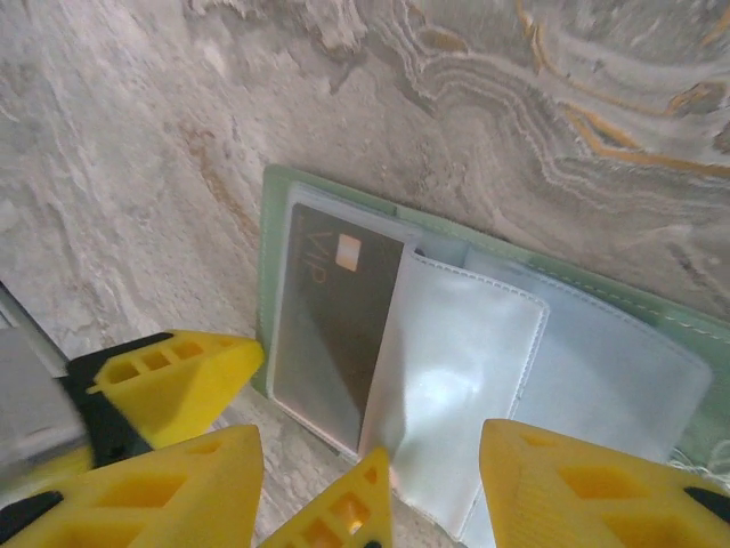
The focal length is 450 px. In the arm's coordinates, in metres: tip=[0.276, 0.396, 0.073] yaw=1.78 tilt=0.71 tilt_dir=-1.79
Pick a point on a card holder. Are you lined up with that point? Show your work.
Card holder: pixel (462, 333)
Going straight down, the gripper lands at: (465, 376)
Error right in the image: about 0.000 m
Error up in the image: about 0.013 m
Image right, in the arm's axes = (cos(yaw), sin(yaw)) = (cos(1.78), sin(1.78)) = (-0.208, 0.978)
Image up, in the arm's axes = (-sin(yaw), cos(yaw)) = (-0.978, -0.208)
Move = error right * image right + error up * image up = 0.000 * (-0.208, 0.978) + 0.013 * (-0.978, -0.208) = (-0.013, -0.003) m
Target = tip + move = (0.276, 0.396) + (-0.013, -0.003) = (0.263, 0.393) m
Length of the move = sqrt((-0.013)^2 + (-0.003)^2) = 0.013 m
Lined up (within 0.02 m)? 0.013 < 0.02, so yes
